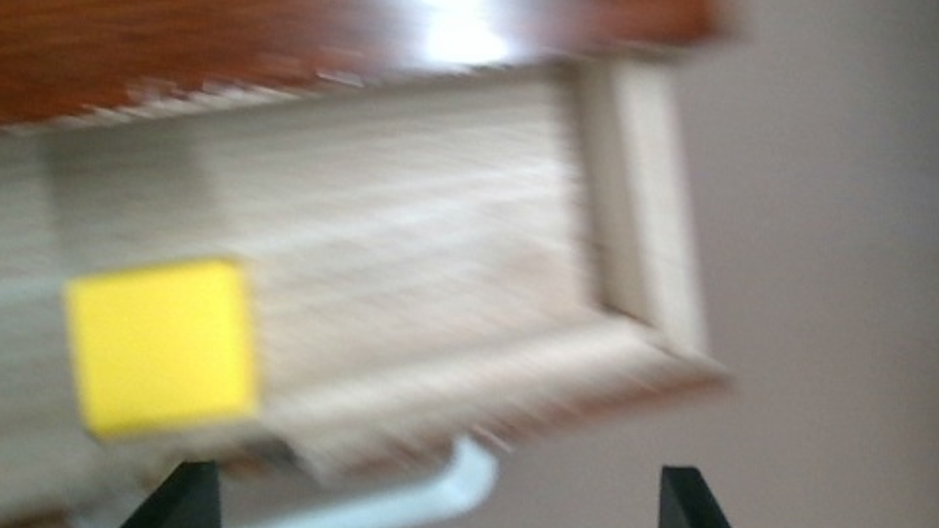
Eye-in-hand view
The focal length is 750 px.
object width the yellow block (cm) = 6.2
